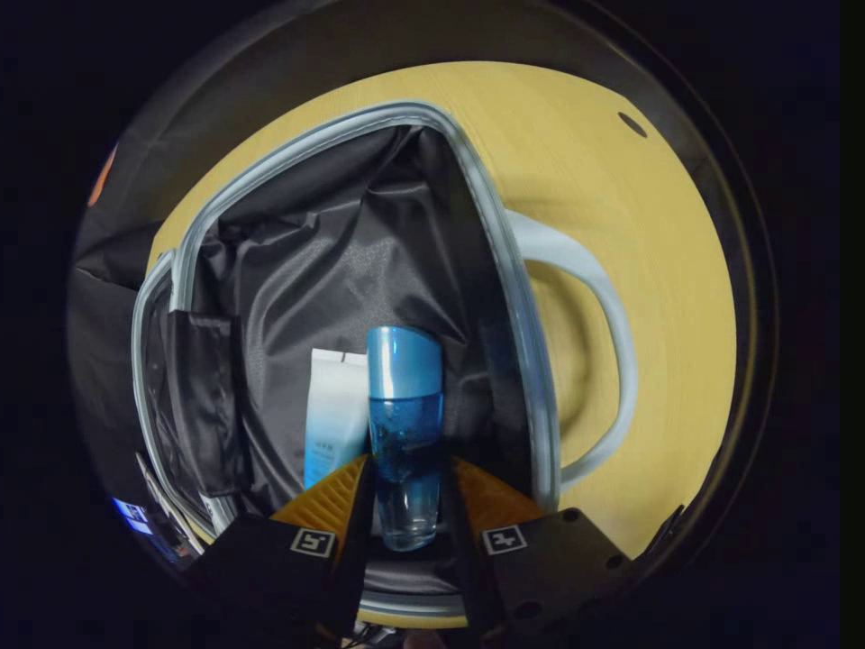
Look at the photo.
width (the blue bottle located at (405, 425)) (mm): 35
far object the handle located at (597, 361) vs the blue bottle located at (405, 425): handle
